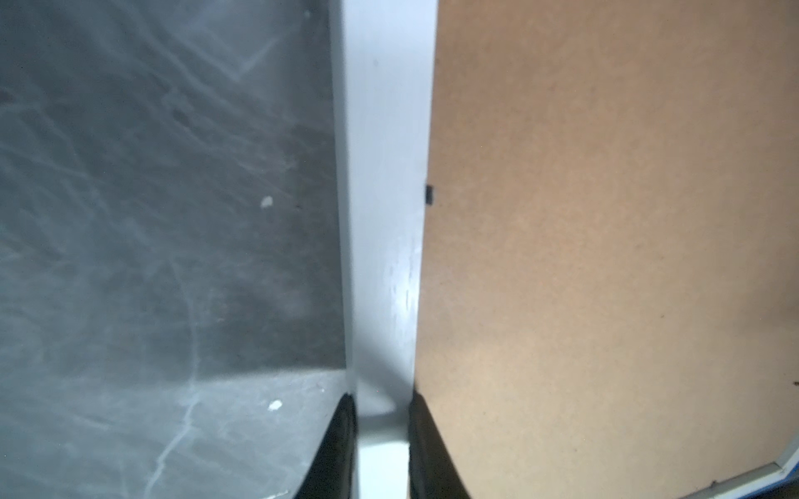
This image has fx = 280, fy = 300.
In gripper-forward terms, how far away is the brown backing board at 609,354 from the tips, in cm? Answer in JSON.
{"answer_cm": 2.2}
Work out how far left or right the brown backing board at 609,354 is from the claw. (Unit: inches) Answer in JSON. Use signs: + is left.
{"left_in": -3.7}
